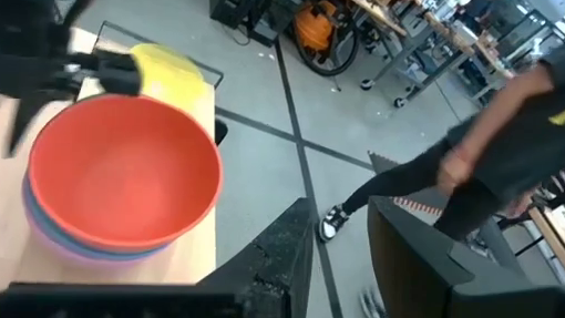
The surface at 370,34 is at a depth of 13 feet.
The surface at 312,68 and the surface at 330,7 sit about 2 feet from each other.
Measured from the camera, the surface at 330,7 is 10 feet away.
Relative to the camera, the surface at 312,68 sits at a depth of 11 feet.
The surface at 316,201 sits 7 feet from the camera.
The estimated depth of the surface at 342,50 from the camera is 12 feet.
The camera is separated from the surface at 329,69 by 11 feet.
